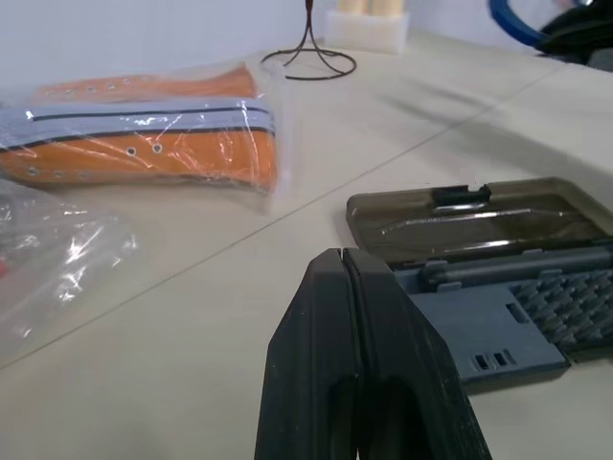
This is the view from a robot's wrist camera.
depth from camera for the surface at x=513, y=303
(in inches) The surface at x=513, y=303 sits about 8.6 in away.
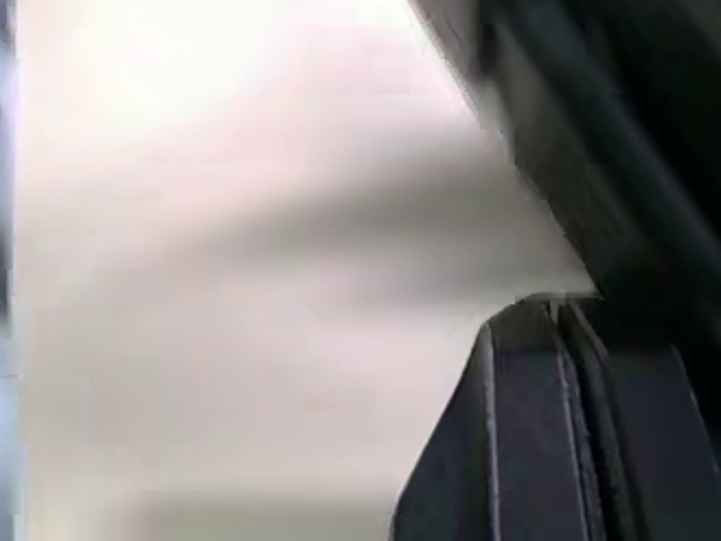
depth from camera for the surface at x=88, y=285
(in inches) The surface at x=88, y=285 sits about 4.8 in away.
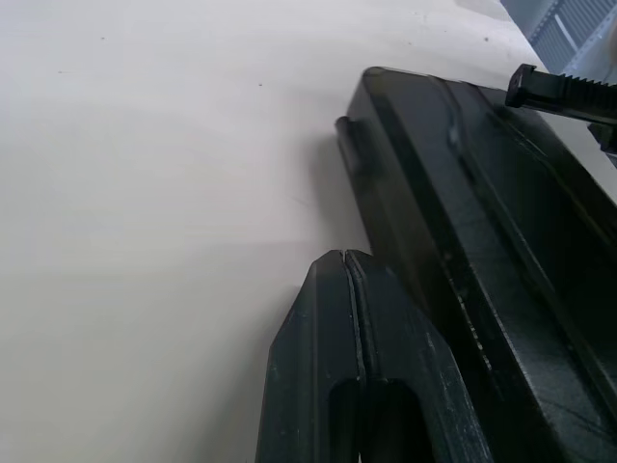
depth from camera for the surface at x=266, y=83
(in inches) The surface at x=266, y=83 sits about 6.1 in away.
